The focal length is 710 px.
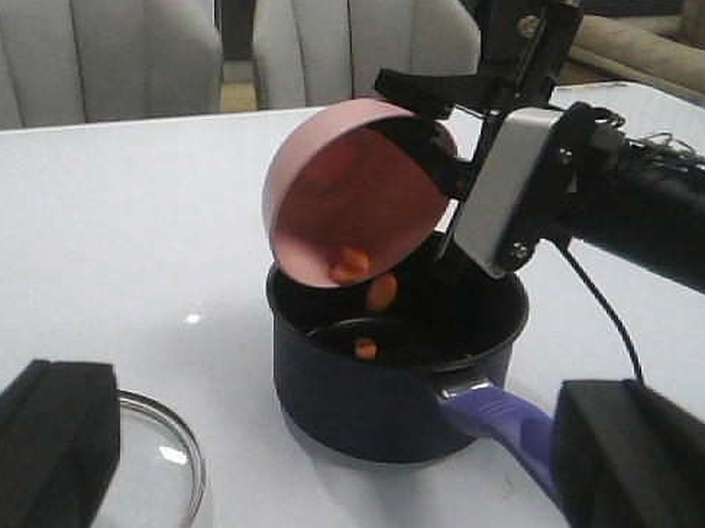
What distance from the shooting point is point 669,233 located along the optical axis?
0.332 metres

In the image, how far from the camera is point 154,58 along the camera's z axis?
1.274 m

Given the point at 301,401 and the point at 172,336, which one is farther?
the point at 172,336

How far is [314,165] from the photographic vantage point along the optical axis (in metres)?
0.457

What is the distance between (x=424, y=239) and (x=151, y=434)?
219 millimetres

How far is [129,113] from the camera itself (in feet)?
4.308

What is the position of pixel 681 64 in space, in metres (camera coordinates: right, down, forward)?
(0.691, -0.421, 1.511)

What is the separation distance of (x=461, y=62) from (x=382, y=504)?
44.74 inches

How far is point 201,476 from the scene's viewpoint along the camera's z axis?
42.0cm

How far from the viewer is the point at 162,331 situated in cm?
54.6

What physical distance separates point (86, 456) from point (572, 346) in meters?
0.506

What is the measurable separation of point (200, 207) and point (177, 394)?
27.9 cm

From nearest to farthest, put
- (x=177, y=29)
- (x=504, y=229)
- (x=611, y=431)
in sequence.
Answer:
(x=611, y=431), (x=504, y=229), (x=177, y=29)

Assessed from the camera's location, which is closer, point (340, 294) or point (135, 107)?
point (340, 294)

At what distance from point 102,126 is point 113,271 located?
34.7cm

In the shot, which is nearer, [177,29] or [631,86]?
[631,86]

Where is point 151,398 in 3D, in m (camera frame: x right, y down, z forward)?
(-0.132, 0.089, 0.468)

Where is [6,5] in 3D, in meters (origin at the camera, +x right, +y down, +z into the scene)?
(-0.577, -0.432, 1.179)

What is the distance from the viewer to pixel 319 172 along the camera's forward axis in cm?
46.1

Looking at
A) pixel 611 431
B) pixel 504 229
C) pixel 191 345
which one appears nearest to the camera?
pixel 611 431

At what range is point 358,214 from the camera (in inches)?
18.96

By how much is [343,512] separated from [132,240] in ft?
1.180

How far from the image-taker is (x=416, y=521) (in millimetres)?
406
